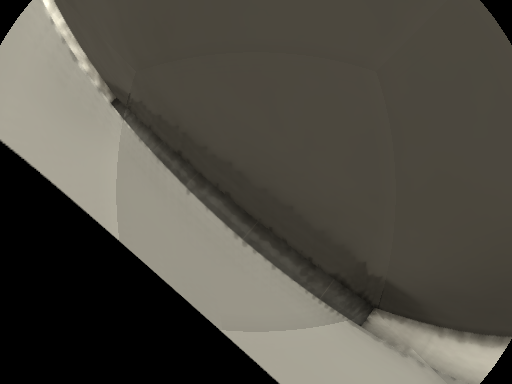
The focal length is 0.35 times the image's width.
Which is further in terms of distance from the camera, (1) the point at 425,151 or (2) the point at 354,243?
(2) the point at 354,243

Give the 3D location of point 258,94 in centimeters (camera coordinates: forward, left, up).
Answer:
(13.2, -0.2, 8.0)

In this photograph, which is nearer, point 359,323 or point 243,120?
point 243,120

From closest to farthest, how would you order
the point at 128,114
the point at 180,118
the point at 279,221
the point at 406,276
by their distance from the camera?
the point at 406,276 → the point at 180,118 → the point at 279,221 → the point at 128,114

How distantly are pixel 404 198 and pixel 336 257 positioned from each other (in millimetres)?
291

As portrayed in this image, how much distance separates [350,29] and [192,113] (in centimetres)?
27.4

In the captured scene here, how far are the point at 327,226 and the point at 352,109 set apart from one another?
20.1cm

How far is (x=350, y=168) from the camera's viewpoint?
0.412ft

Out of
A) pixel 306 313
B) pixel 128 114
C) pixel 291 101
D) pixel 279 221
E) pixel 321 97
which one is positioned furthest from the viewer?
pixel 128 114

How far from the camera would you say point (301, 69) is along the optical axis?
86mm

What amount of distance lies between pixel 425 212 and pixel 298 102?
0.126 metres

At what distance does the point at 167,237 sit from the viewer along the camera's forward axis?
2.8cm

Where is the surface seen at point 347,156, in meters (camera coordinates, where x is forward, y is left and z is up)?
(0.118, -0.068, 0.026)

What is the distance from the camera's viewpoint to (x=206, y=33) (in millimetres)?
99

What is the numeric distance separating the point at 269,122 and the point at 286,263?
0.619 meters

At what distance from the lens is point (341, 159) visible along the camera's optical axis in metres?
0.126

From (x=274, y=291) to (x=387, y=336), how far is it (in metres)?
0.657

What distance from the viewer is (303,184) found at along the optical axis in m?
0.205

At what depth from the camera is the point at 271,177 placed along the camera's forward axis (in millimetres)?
258

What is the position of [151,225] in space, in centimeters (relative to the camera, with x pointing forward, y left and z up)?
(2.6, 1.7, -0.6)

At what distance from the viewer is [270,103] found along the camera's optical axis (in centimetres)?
13.2

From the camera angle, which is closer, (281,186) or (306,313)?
(306,313)

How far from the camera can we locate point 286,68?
3.64 inches
